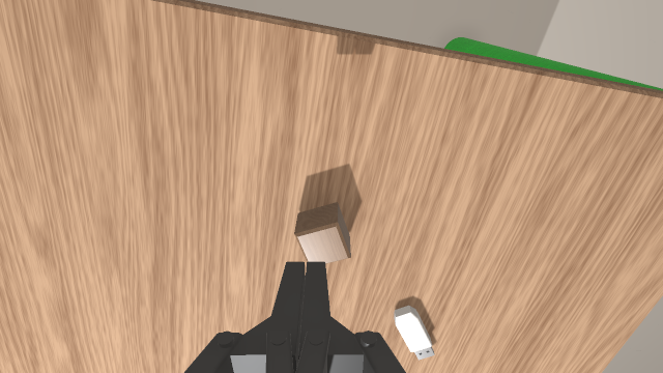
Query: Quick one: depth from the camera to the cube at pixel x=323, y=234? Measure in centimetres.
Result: Approx. 18.6 cm
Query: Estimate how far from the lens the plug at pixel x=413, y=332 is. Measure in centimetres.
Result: Approx. 23.8 cm
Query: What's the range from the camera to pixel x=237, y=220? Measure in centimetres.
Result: Approx. 21.0 cm
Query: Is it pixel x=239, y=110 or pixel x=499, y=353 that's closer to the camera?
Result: Pixel x=239, y=110
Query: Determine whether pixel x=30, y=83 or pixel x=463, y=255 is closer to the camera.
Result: Pixel x=30, y=83
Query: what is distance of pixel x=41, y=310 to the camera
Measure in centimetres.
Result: Approx. 24.5 cm
